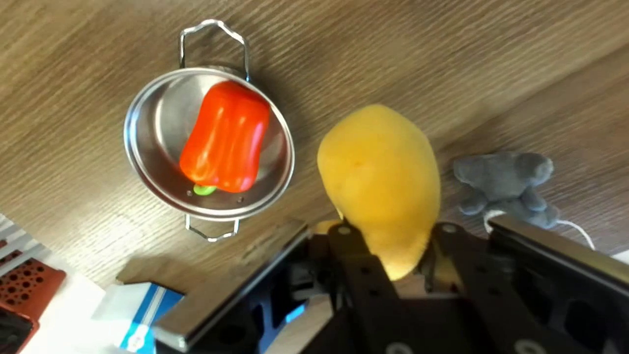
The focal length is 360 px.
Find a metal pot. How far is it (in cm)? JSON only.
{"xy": [211, 215], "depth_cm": 23.7}
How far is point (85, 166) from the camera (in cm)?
25.4
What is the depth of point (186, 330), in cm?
8.2
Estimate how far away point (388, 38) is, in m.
0.202
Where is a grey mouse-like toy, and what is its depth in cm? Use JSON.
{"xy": [505, 182], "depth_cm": 21.4}
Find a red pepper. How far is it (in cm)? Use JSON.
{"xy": [228, 137], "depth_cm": 19.9}
